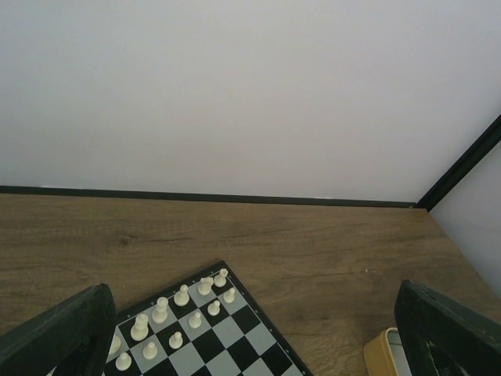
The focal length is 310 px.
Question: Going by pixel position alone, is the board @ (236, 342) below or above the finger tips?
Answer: The board @ (236, 342) appears below the finger tips in the picture.

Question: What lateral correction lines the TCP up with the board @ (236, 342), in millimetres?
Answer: Looks like 23 mm left.

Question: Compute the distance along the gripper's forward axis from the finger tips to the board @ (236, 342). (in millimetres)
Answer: Roughly 202 mm ahead of the tips.

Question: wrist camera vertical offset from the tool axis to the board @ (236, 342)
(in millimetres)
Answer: You need 270 mm down.

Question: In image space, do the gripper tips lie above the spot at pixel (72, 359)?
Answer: Yes.

